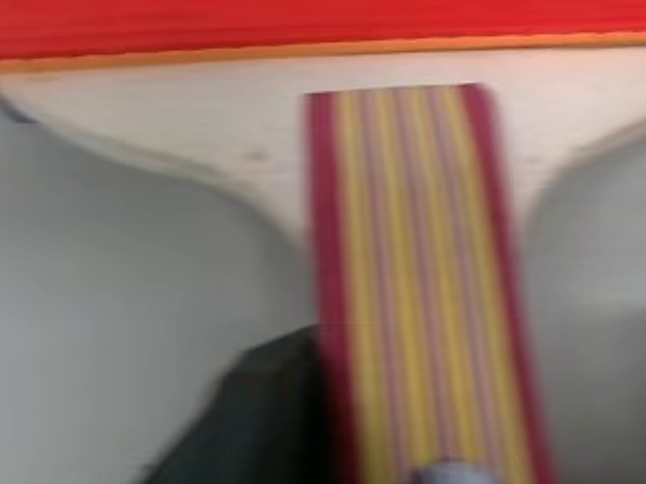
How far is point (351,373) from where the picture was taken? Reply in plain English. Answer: In camera coordinates, point (351,373) has a depth of 3.4 in.
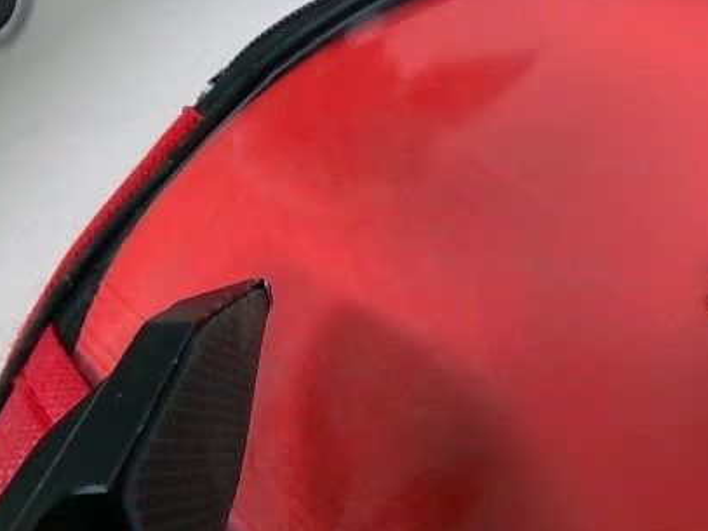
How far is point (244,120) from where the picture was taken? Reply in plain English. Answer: In camera coordinates, point (244,120) has a depth of 5.4 in.
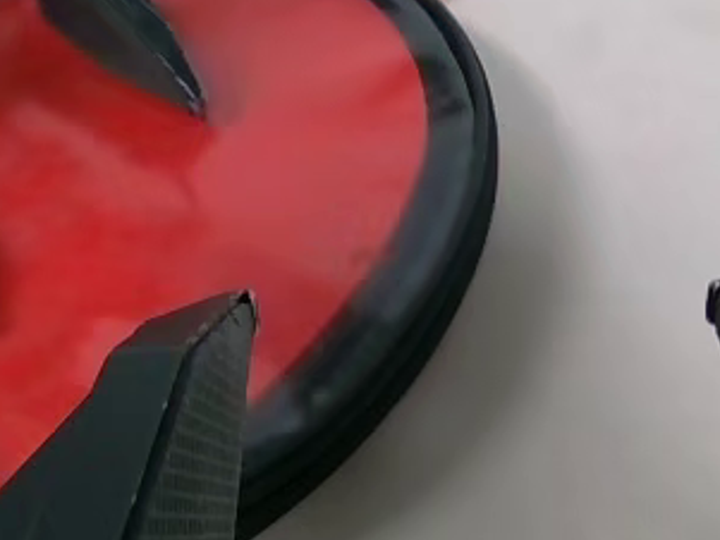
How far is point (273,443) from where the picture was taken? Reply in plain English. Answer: In camera coordinates, point (273,443) has a depth of 6.4 in.
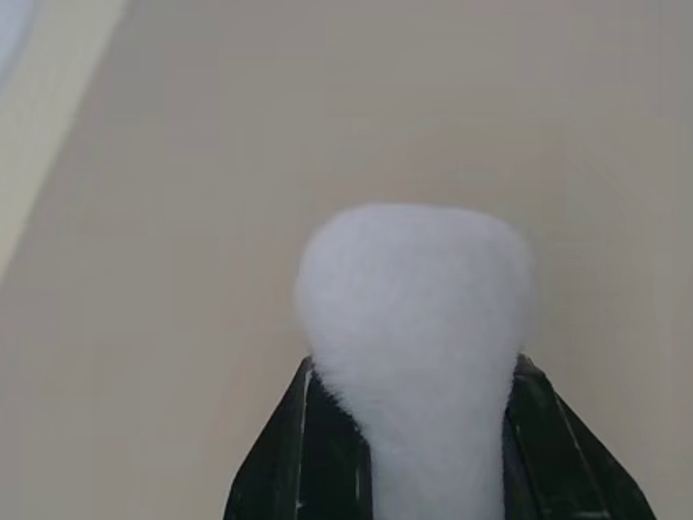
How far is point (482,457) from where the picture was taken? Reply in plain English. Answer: In camera coordinates, point (482,457) has a depth of 2.6 in.
